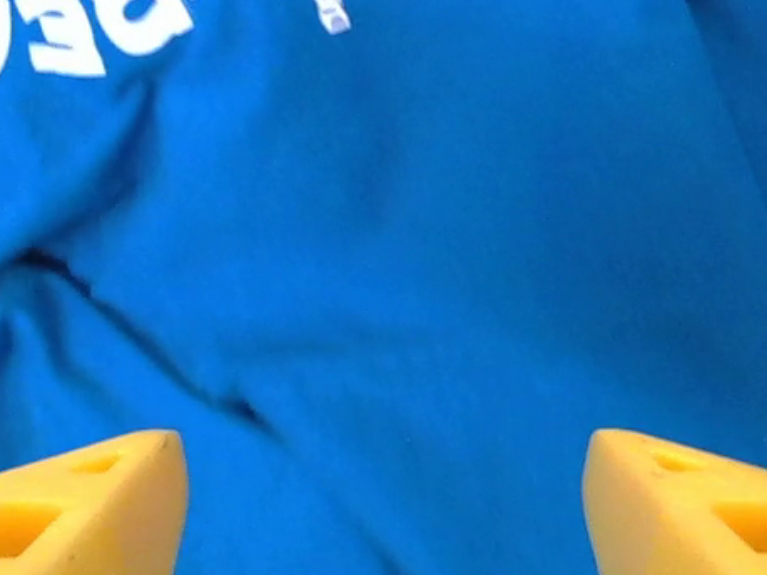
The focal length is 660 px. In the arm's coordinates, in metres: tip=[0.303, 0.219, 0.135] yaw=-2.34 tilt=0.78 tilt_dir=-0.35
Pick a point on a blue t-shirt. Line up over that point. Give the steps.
Blue t-shirt: at (467, 154)
Spot straight below the gripper: (511, 422)
Error right in the image ≈ -0.007 m
Error up in the image ≈ 0.074 m
Image right, in the arm's axes = (cos(yaw), sin(yaw)) = (cos(-2.34), sin(-2.34)) = (-0.696, -0.718)
Image up, in the arm's axes = (-sin(yaw), cos(yaw)) = (0.718, -0.696)
Move = error right × image right + error up × image up = -0.007 × (-0.696, -0.718) + 0.074 × (0.718, -0.696) = (0.058, -0.046) m
Target = tip + move = (0.303, 0.219) + (0.058, -0.046) = (0.361, 0.173) m
Length of the move = √(0.058² + (-0.046)²) = 0.074 m
Already lined up (within 0.02 m)? 0.074 ≥ 0.02, so no
